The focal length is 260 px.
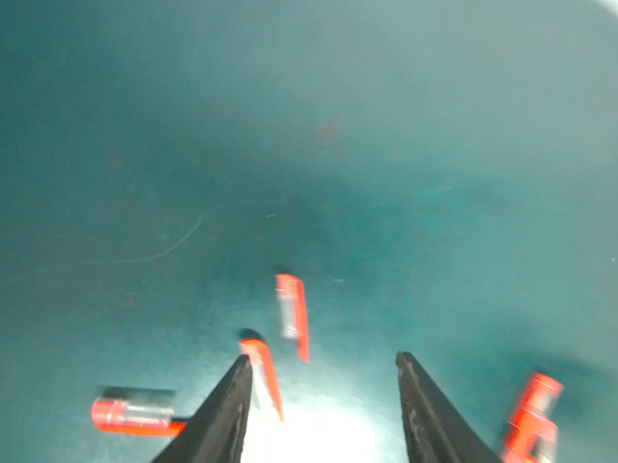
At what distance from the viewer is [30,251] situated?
0.14 metres

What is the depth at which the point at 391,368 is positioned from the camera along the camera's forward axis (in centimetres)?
18.1

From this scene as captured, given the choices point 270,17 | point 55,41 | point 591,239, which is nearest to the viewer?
point 55,41

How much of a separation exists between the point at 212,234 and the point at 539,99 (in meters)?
0.33

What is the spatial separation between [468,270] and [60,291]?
0.26 metres

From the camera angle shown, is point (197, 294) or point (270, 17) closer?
point (197, 294)

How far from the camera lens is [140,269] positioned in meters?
0.15

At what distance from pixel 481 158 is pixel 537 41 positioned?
163mm

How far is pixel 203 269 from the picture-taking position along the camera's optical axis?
0.16 m

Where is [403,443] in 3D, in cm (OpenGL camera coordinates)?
(6.5, -13.5, -17.8)

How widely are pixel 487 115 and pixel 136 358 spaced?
31.3 centimetres

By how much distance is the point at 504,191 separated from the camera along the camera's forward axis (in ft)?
0.74

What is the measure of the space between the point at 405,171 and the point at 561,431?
0.25 m

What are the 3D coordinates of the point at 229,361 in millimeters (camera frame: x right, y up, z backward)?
(-45, -71, -157)

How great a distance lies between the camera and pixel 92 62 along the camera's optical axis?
15.4cm

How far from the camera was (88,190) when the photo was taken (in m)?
0.15

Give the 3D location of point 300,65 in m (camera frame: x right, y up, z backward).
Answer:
(-0.005, 0.112, -0.185)

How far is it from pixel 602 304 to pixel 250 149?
355 mm

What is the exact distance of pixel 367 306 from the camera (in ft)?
0.59

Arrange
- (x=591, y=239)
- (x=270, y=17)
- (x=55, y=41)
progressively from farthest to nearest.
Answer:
1. (x=591, y=239)
2. (x=270, y=17)
3. (x=55, y=41)

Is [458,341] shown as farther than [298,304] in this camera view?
Yes

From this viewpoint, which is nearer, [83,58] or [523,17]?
[83,58]

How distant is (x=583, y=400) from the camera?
223mm
